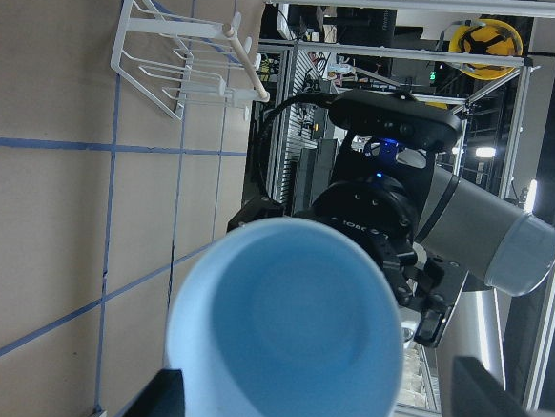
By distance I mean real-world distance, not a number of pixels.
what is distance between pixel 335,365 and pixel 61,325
55.9 centimeters

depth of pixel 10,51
46.2 centimeters

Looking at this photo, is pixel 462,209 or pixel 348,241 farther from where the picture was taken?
Pixel 462,209

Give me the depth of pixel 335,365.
16.6 centimeters

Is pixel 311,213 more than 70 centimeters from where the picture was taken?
No

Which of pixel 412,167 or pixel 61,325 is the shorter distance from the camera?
Pixel 412,167

